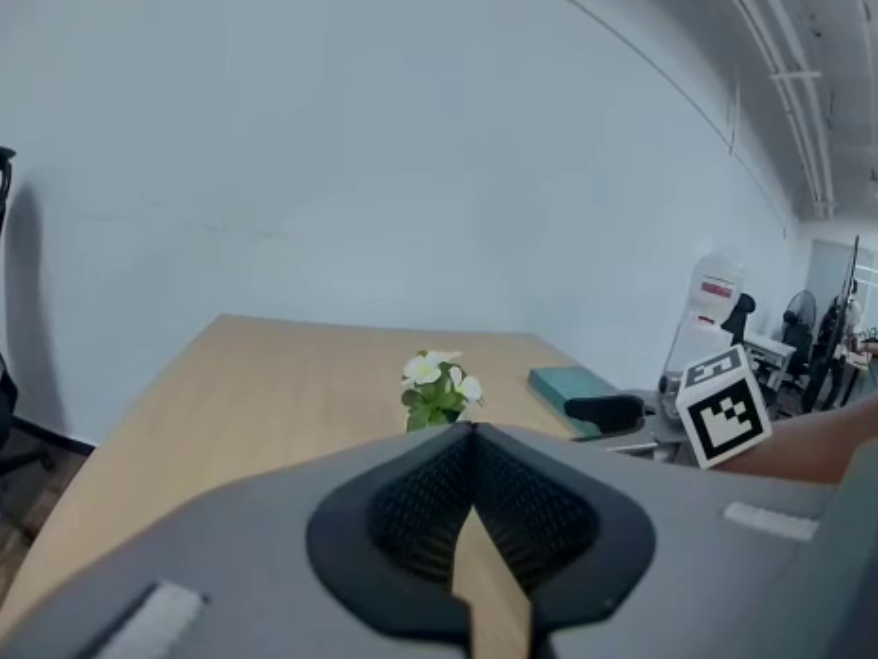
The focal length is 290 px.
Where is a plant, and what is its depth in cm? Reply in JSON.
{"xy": [438, 391], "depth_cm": 33.3}
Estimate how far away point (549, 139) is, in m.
0.918
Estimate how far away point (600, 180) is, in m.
1.051
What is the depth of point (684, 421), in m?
0.188
